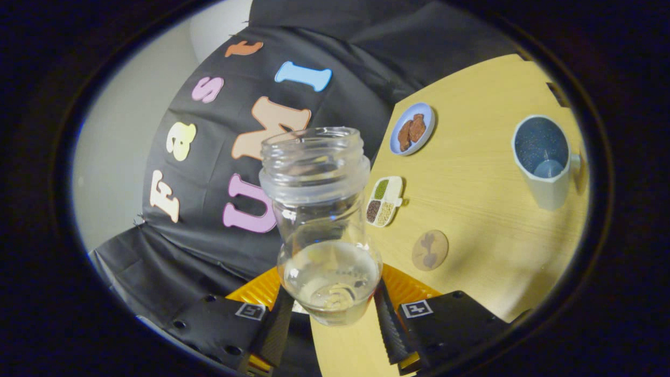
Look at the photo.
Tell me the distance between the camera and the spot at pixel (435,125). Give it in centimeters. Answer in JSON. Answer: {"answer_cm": 38.0}
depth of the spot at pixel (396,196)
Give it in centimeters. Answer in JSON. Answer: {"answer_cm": 41.1}
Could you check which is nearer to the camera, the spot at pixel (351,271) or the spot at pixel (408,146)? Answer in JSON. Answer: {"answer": "spot at pixel (351,271)"}
